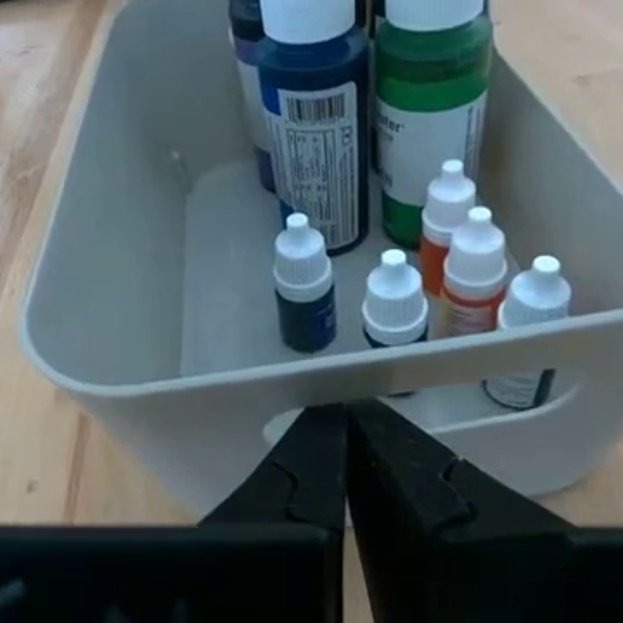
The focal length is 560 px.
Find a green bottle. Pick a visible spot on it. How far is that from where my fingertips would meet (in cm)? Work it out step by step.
Where the fingertips would meet: at (342, 409), depth ≈ 10.9 cm
Green bottle: at (436, 32), depth ≈ 16.7 cm
Ahead = object depth - fingertip depth = 16.7 - 10.9 = 5.8 cm
Right of the fingertips ≈ 3.4 cm
Down from the fingertips ≈ -10.3 cm
Straight-line distance = sqrt(ahead^2 + right^2 + down^2) = sqrt(5.8^2 + 3.4^2 + (-10.3)^2) = 12.3 cm
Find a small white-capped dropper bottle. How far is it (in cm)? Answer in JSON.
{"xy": [537, 301], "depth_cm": 13.5}
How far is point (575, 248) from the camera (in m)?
0.16
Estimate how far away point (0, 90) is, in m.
0.37
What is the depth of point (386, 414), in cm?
9.2
